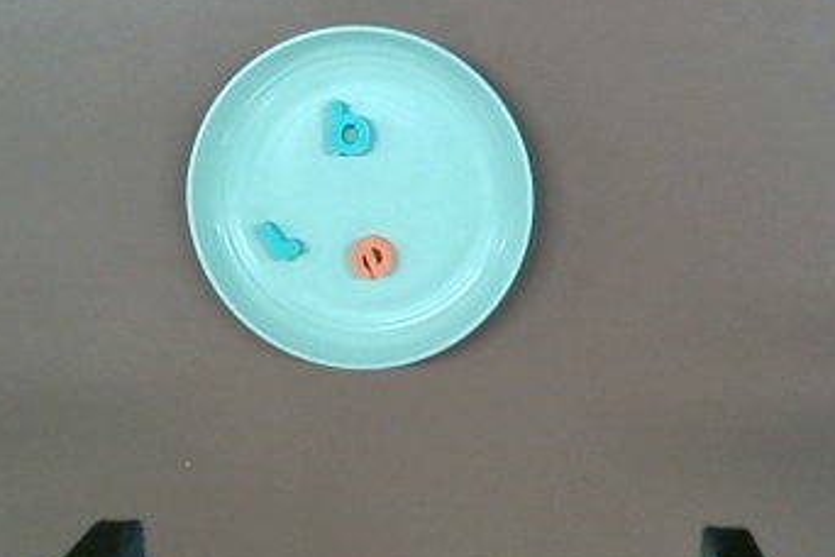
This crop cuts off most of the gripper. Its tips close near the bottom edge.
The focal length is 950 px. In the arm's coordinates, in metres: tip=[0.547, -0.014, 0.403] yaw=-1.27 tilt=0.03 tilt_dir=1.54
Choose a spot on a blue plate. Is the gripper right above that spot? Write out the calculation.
Blue plate: pixel (355, 133)
Spot straight below the gripper: (489, 235)
Error right in the image ≈ -0.077 m
Error up in the image ≈ 0.061 m
Image right, in the arm's axes = (cos(yaw), sin(yaw)) = (cos(-1.27), sin(-1.27)) = (0.296, -0.955)
Image up, in the arm's axes = (-sin(yaw), cos(yaw)) = (0.955, 0.296)
Move = error right × image right + error up × image up = -0.077 × (0.296, -0.955) + 0.061 × (0.955, 0.296) = (0.035, 0.092) m
Target = tip + move = (0.547, -0.014) + (0.035, 0.092) = (0.582, 0.078) m
Distance to move = √(0.035² + 0.092²) = 0.098 m
Lined up (within 0.02 m)? 0.098 ≥ 0.02, so no
